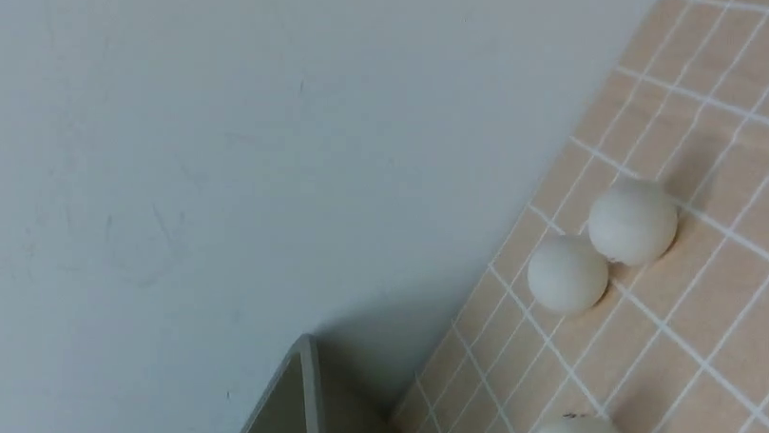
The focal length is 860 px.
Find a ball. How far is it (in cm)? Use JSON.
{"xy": [633, 213], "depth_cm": 38.7}
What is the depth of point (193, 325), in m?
0.59
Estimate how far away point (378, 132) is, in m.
0.54
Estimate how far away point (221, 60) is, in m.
0.51
